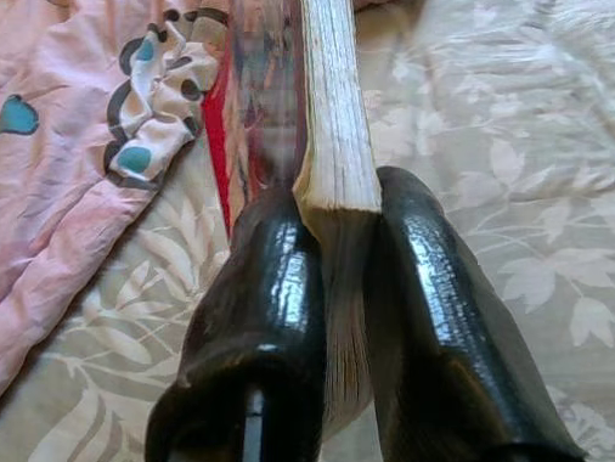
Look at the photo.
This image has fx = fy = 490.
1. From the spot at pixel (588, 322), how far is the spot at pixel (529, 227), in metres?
0.073
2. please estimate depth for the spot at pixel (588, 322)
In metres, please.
0.259
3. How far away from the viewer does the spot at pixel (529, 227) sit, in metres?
0.308
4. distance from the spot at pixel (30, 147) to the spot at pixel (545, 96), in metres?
0.412
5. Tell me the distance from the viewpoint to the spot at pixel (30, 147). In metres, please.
0.369
